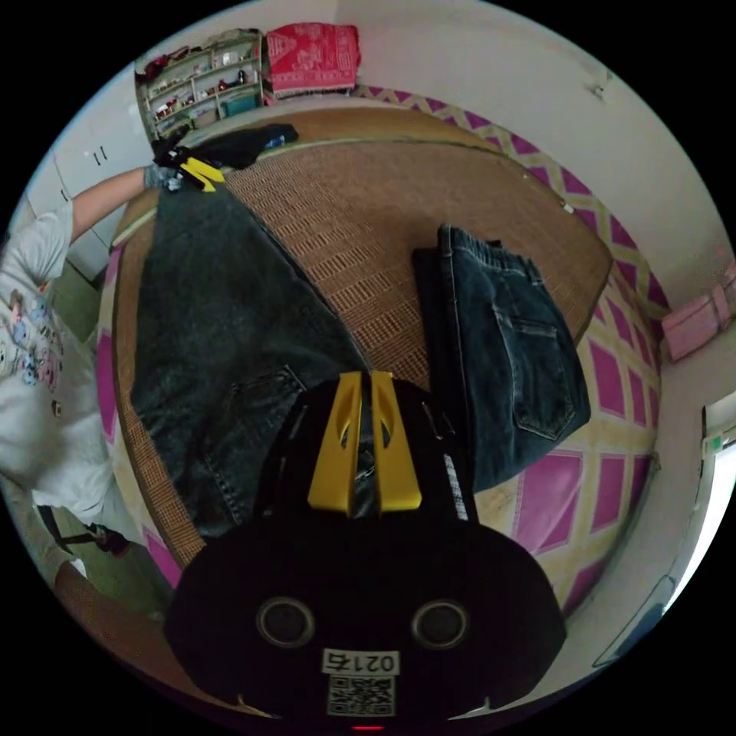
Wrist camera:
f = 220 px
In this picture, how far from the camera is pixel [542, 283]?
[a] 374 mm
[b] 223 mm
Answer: a
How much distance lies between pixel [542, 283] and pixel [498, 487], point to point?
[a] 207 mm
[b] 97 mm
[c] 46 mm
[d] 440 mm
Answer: d
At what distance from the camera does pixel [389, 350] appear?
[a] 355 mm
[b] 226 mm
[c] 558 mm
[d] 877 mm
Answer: a
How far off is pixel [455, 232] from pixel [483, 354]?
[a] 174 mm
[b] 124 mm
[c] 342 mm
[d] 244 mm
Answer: d
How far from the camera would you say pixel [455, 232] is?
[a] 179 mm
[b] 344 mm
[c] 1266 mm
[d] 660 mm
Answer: b
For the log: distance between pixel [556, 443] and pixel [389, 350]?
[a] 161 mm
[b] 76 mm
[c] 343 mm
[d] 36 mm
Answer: c
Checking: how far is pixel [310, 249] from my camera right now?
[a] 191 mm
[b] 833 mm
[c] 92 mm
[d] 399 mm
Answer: d
